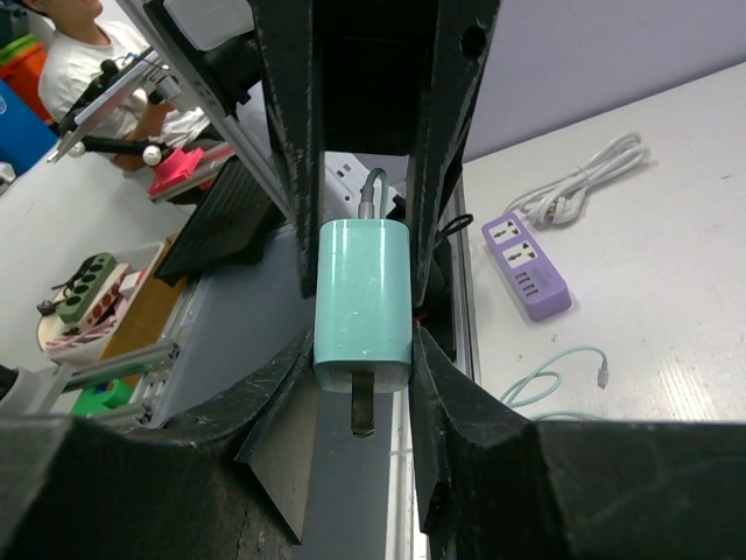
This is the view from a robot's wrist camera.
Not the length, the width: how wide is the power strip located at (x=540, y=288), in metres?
Best guess: 0.051 m.

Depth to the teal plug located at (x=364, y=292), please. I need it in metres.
It's 0.123 m away.

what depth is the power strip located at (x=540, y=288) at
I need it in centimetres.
Close to 50.2 cm.

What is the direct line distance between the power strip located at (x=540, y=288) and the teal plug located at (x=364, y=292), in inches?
About 16.5 in apart.

